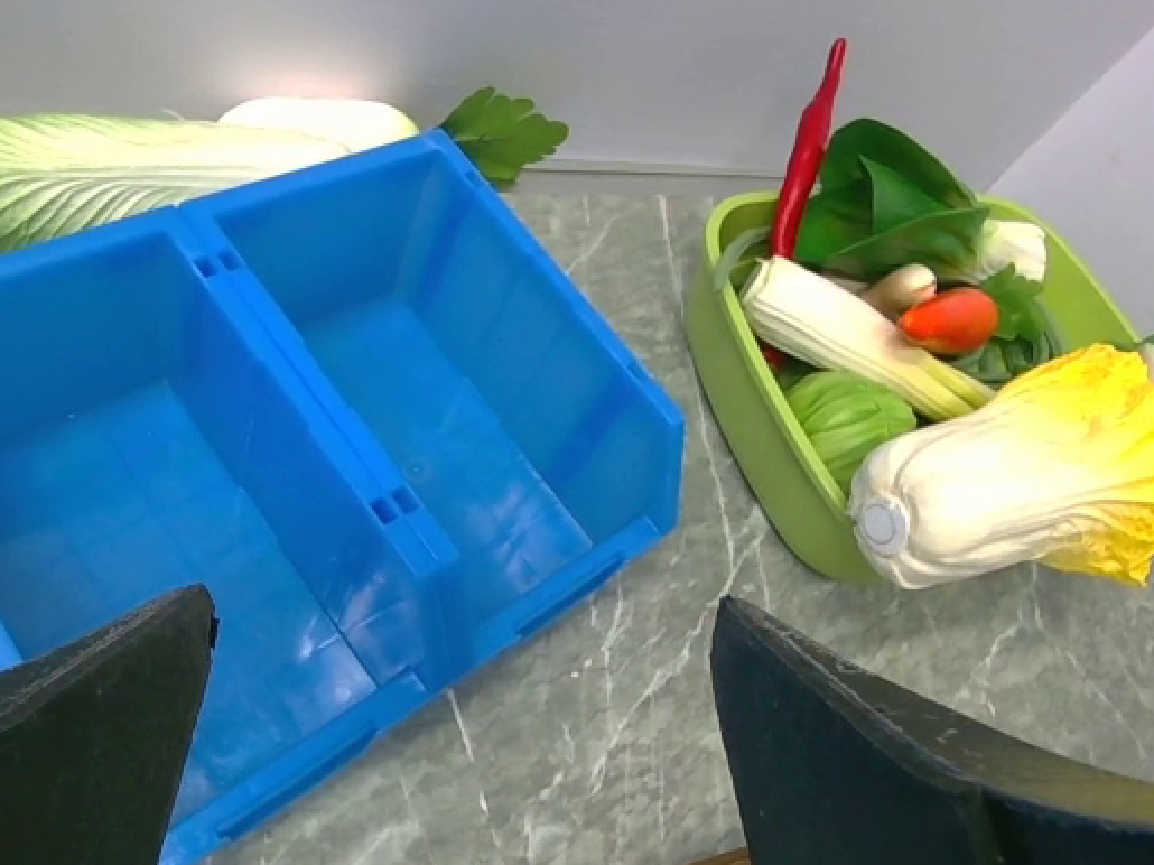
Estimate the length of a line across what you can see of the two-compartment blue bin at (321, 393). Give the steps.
Physical size: about 24.3 cm
Opposite edges: (113, 225), (438, 692)
Apparent size = sqrt((438 - 113)^2 + (692 - 225)^2) = 569 px
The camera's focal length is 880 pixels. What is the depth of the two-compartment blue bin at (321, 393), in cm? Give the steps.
Depth = focal length * physical size / apparent size = 880 * 24.3 / 569 = 37.6 cm
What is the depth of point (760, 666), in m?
0.122
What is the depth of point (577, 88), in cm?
60.7
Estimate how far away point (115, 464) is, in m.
0.437
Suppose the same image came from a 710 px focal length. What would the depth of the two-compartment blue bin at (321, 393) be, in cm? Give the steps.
Depth = focal length * physical size / apparent size = 710 * 24.3 / 569 = 30.3 cm
